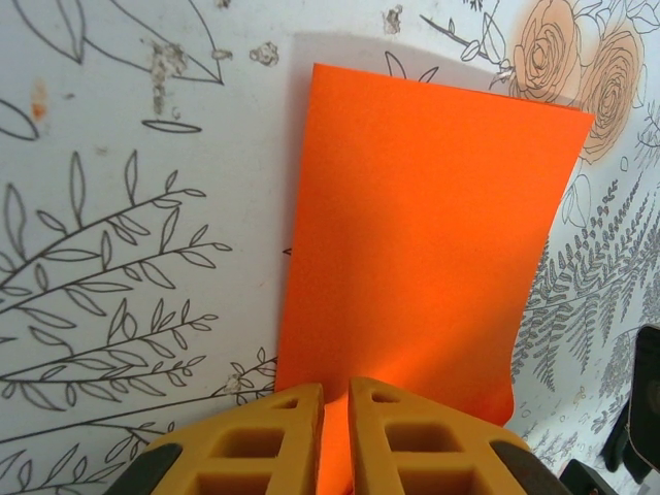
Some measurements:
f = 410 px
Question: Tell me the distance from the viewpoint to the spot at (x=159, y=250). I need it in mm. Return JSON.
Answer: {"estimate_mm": 61}

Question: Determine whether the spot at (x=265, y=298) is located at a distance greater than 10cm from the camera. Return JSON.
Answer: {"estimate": false}

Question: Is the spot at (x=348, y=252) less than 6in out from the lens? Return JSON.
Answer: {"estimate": true}

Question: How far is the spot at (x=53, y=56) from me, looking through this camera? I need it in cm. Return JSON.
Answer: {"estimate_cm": 4.7}

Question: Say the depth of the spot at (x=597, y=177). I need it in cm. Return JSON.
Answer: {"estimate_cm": 14.0}

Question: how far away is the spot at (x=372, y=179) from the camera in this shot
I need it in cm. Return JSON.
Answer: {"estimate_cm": 7.9}

